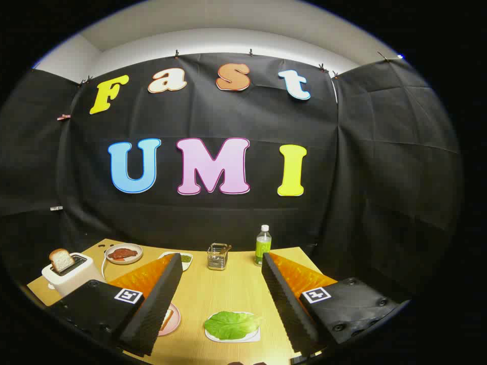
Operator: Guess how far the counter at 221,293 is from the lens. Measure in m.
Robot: 0.446
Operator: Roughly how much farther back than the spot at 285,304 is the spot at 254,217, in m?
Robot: 0.795
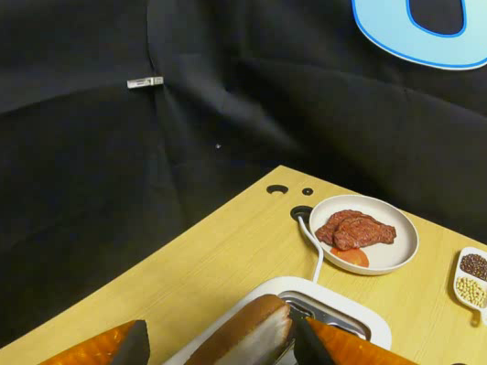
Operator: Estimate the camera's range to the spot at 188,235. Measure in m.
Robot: 0.516
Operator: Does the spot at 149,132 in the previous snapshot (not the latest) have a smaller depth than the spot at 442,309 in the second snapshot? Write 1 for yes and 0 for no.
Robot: 0
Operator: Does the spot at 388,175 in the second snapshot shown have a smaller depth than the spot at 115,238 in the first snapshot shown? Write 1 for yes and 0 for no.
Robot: 1
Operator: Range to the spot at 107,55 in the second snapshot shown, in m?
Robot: 0.618
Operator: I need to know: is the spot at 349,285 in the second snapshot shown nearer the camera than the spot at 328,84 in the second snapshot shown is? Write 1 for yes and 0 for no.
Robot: 1
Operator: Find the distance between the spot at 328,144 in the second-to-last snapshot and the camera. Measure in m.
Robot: 0.923
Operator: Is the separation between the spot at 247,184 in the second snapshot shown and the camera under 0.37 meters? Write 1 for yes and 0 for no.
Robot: 0
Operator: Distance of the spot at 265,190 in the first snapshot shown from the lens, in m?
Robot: 0.869
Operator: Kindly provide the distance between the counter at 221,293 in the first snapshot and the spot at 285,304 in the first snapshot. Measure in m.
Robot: 0.524
